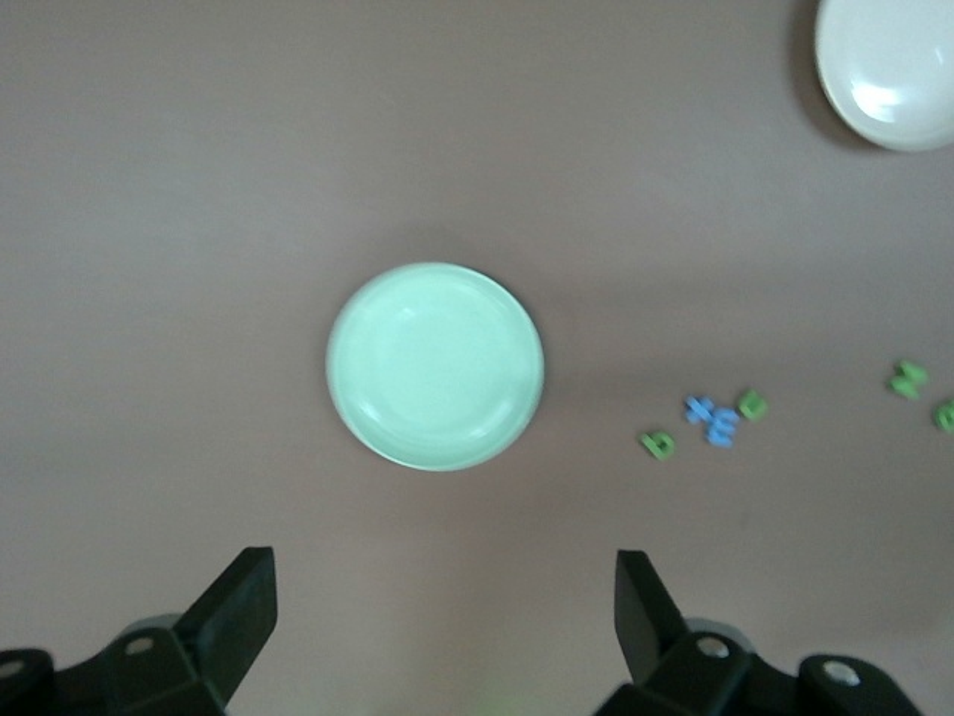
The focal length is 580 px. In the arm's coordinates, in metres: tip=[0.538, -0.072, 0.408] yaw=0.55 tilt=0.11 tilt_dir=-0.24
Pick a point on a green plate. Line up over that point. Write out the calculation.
Green plate: at (436, 354)
Spot straight below the gripper: (439, 360)
Gap right in the picture ≈ -0.004 m
Gap up in the picture ≈ 0.006 m
Picture right, in the arm's axes = (cos(yaw), sin(yaw)) = (cos(0.55), sin(0.55)) = (0.853, 0.523)
Picture up, in the arm's axes = (-sin(yaw), cos(yaw)) = (-0.523, 0.853)
Move = gap right × picture right + gap up × picture up = -0.004 × (0.853, 0.523) + 0.006 × (-0.523, 0.853) = (-0.007, 0.003) m
New position = tip + move = (0.538, -0.072) + (-0.007, 0.003) = (0.531, -0.069) m
Distance to move = √((-0.007)² + 0.003²) = 0.008 m
Lined up before the move (within 0.02 m)? 0.008 < 0.02, so yes
